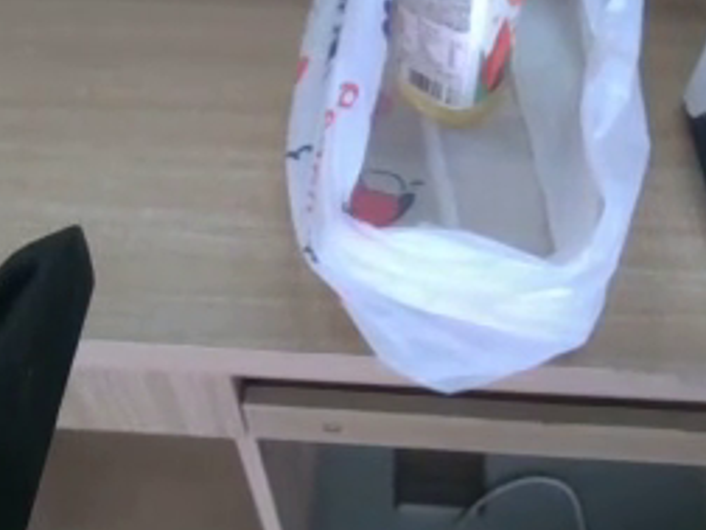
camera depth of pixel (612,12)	52.4cm
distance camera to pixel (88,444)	104.3cm
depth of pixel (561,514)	110.4cm
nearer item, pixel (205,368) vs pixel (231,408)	Pixel (205,368)
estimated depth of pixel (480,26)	48.7cm
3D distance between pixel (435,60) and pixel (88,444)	70.7cm
